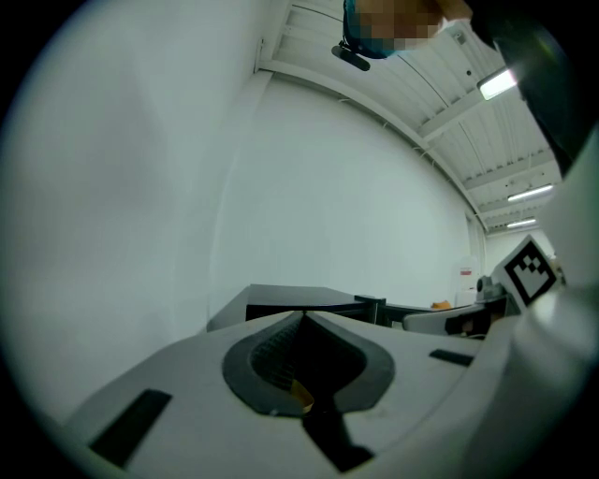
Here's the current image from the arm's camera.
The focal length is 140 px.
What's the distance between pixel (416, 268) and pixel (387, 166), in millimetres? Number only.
961
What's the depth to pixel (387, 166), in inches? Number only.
43.2
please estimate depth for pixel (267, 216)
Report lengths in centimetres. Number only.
70.1
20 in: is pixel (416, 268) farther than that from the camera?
Yep
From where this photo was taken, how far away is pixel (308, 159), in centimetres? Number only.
83.5
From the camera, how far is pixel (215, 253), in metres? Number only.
0.591
